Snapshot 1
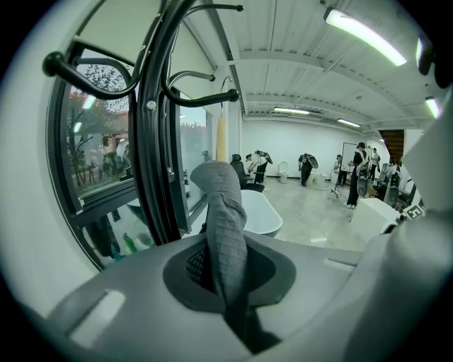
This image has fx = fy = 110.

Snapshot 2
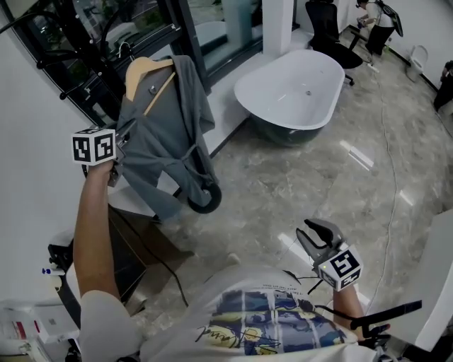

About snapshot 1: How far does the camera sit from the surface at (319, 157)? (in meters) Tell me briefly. From where the picture was taken, the surface at (319, 157) is about 3.62 m away.
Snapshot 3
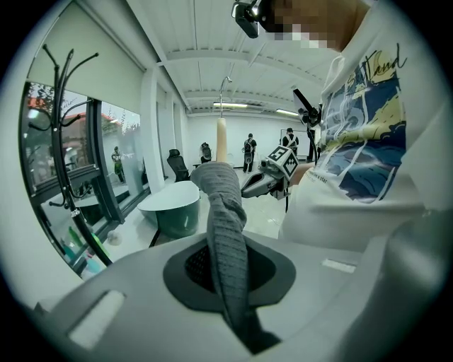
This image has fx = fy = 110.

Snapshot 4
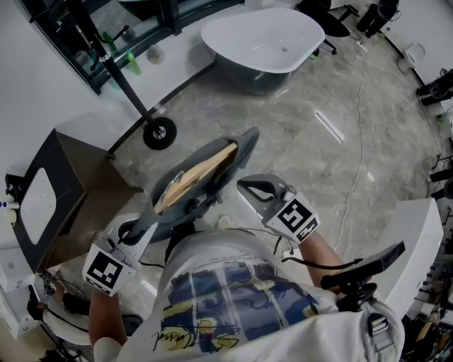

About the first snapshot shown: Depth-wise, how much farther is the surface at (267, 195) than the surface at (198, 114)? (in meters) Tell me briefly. The surface at (267, 195) is farther from the camera than the surface at (198, 114) by 1.72 m.
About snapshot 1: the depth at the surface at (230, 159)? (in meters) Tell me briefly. The surface at (230, 159) sits 2.39 m from the camera.
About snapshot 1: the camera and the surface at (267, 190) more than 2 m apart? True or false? true
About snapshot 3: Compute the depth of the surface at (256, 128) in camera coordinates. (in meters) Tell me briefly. The distance between the lens and the surface at (256, 128) is 4.46 m.
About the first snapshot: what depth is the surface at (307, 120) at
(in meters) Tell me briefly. The surface at (307, 120) has a depth from the camera of 3.23 m.
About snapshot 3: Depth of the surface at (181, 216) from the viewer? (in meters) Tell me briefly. The range from the camera to the surface at (181, 216) is 1.02 m.
